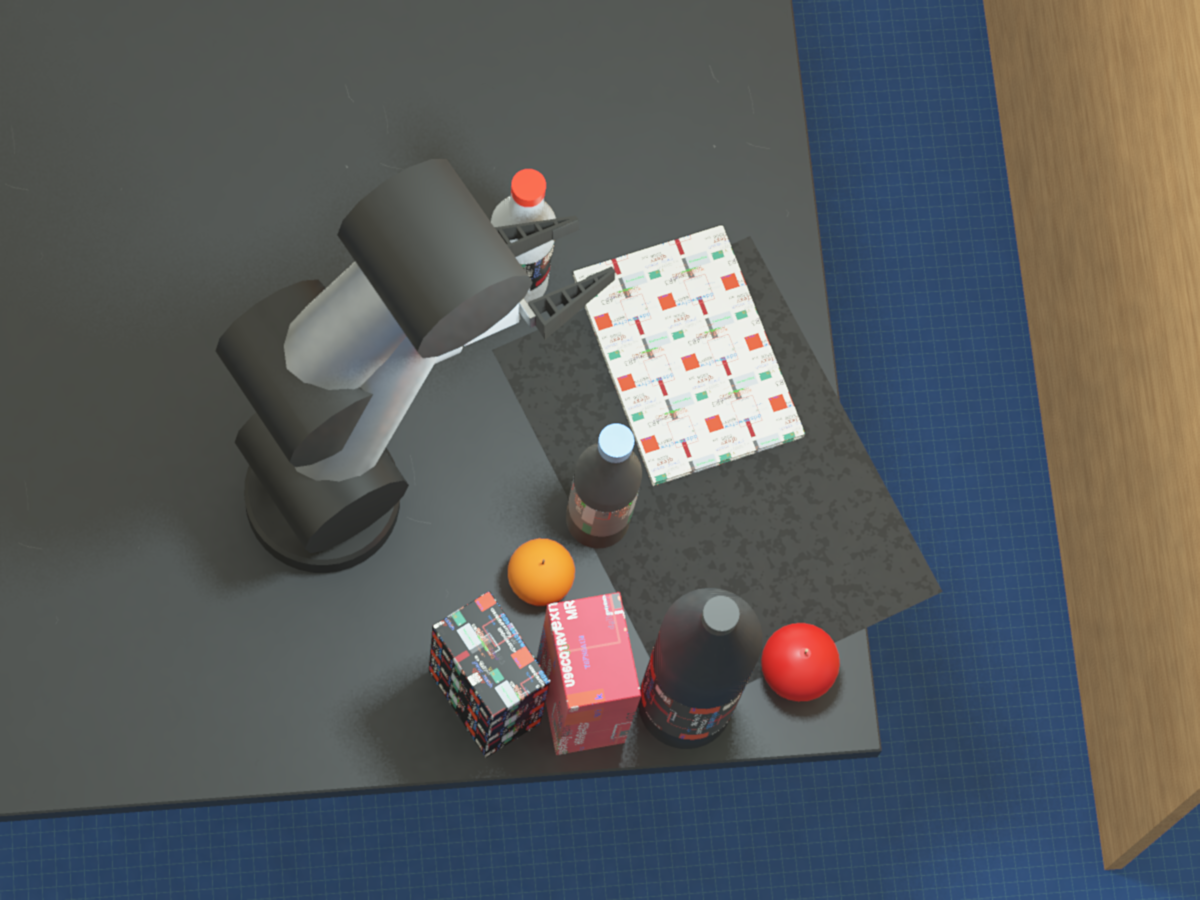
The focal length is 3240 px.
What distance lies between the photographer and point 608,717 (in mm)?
2854

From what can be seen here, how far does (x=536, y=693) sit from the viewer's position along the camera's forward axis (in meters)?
2.83

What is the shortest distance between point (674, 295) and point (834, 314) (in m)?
0.77

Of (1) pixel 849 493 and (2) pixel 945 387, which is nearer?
(1) pixel 849 493

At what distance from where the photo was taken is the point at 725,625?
268.7 centimetres

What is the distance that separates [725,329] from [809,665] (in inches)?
13.90

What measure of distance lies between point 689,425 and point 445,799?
0.75m

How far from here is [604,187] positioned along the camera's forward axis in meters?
3.14

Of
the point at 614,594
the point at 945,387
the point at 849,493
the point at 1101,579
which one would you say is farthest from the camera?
the point at 945,387

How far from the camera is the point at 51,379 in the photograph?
303.9 centimetres

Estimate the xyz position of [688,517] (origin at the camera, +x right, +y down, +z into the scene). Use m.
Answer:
(0.083, 0.063, 3.041)

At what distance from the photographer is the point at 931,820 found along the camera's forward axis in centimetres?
366.0

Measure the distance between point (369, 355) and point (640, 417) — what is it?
45.9cm

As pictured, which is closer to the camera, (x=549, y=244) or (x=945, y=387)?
(x=549, y=244)

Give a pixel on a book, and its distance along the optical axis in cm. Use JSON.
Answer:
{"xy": [690, 356], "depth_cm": 308.0}

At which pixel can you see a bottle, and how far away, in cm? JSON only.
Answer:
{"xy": [699, 667], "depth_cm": 273.6}

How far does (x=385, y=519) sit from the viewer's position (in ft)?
9.79

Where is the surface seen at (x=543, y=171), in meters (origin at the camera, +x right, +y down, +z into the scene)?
(-0.055, -0.270, 3.140)

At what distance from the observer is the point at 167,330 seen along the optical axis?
3062mm
